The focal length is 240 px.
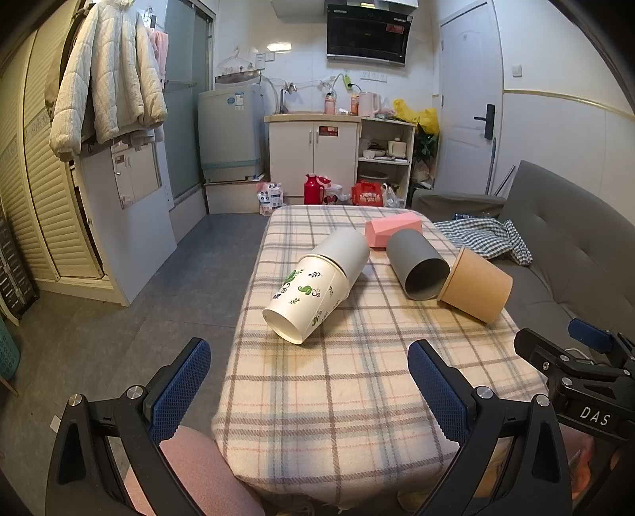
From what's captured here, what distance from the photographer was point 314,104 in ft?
6.122

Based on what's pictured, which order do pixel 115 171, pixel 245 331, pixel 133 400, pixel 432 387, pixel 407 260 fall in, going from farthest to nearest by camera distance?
1. pixel 115 171
2. pixel 407 260
3. pixel 245 331
4. pixel 432 387
5. pixel 133 400

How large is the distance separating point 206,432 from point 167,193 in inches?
56.00

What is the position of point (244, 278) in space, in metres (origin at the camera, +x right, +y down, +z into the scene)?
(-0.335, 0.034, 1.237)

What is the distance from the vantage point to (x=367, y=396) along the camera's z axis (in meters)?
0.208

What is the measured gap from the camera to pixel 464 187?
1513mm

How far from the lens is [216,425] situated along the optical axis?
0.589 feet

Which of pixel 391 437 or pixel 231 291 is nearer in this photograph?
pixel 391 437

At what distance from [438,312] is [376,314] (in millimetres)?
92

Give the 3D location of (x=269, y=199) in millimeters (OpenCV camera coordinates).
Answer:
(-314, -576, 1862)

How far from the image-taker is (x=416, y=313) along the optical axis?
301mm

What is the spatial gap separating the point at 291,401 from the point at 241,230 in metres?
1.639

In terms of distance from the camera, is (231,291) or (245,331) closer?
(245,331)

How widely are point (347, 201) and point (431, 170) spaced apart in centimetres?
93.5

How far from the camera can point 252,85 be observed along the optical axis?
144.5cm

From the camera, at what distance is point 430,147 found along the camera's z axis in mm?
1768

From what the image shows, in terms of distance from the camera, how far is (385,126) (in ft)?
5.929

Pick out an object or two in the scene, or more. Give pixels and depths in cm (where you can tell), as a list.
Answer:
- pink box [393, 228]
- plaid-covered table [337, 397]: 20.8 cm
- brown paper cup [476, 284]: 24.4 cm
- white leaf-print paper cup [308, 300]: 24.3 cm
- dark grey cup [417, 264]
- light grey cup [345, 248]: 30.9 cm
